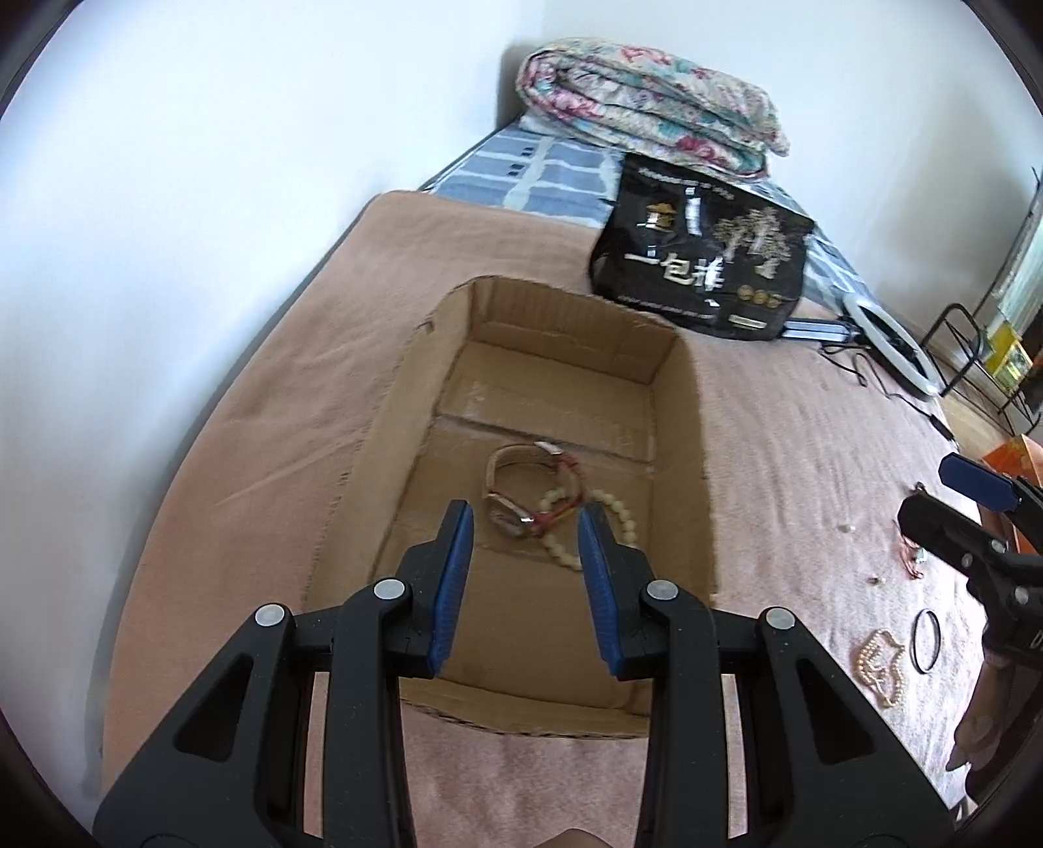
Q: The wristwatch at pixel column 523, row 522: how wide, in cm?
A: Looks like 6.0 centimeters.
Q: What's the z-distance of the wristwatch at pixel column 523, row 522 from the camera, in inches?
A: I'd say 8.7 inches.
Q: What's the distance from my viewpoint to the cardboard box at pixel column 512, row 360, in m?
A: It's roughly 0.306 meters from the lens.
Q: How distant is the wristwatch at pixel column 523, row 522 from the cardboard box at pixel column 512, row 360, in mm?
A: I get 133 millimeters.
